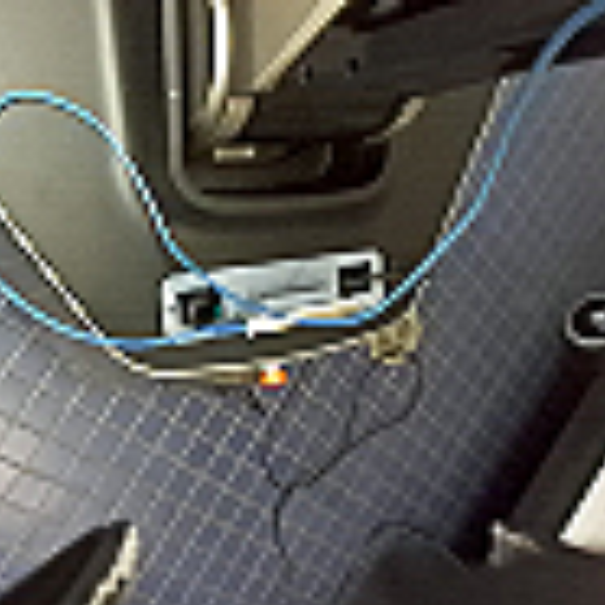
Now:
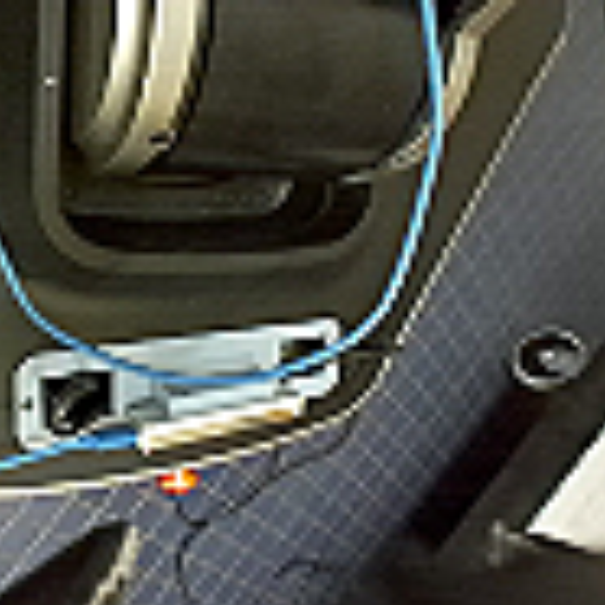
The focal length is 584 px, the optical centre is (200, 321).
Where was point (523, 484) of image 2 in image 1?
[589, 433]
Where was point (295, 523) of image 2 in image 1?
[378, 491]
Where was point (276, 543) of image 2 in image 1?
[361, 510]
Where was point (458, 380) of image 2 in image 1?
[515, 349]
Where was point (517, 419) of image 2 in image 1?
[576, 379]
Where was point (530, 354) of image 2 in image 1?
[581, 318]
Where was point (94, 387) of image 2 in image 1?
[210, 301]
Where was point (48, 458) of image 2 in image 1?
[185, 347]
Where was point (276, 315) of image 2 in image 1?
[331, 244]
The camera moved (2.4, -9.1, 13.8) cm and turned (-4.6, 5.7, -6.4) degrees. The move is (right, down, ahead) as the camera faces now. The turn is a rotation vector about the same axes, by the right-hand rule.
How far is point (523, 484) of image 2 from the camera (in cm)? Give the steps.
In image 1: (589, 433)
Lens distortion: small
With the camera's turn undone = (589, 433) rotated by (4.6, -5.7, 6.4) degrees = (494, 417)
Shift in y = 417 - 484 = -67 px
Pixels from centre = 417 - 321 = 96 px
Depth = (focal length * move down - pixels from centre * move ahead) / shift = (584 * (-9.1) - 96 * 13.8) / (-67) = (-5314.4 - 1324.8) / (-67) = -6639.2 / (-67) = 99.1 cm
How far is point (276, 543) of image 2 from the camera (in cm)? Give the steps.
In image 1: (361, 510)
Lens distortion: small
With the camera's turn undone = (361, 510) rotated by (4.6, -5.7, 6.4) degrees = (279, 469)
Shift in y = 469 - 543 = -74 px
Pixels from centre = 469 - 321 = 148 px
Depth = (focal length * move down - pixels from centre * move ahead) / shift = (584 * (-9.1) - 148 * 13.8) / (-74) = (-5314.4 - 2042.4) / (-74) = -7356.8 / (-74) = 99.4 cm
